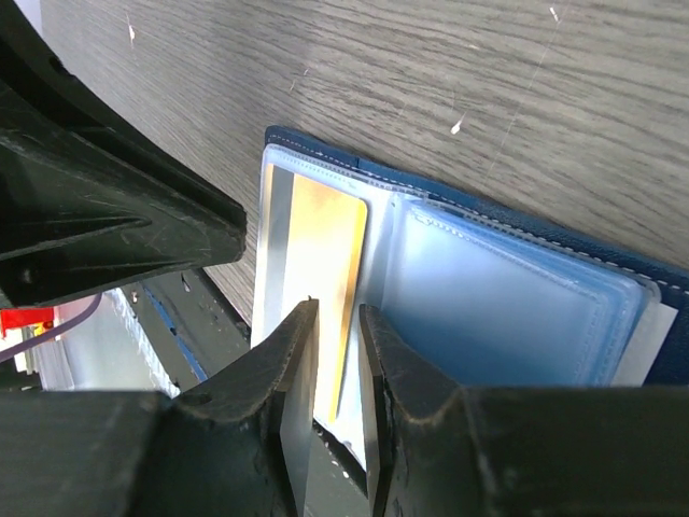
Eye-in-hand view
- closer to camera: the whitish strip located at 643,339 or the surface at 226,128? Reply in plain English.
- Measured from the camera, the closer of the whitish strip located at 643,339 and the surface at 226,128 is the whitish strip located at 643,339.
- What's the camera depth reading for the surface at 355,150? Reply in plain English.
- The camera's distance to the surface at 355,150 comes out to 15.2 centimetres.
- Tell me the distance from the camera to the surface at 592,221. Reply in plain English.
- The distance between the lens and the surface at 592,221 is 9.8 centimetres.
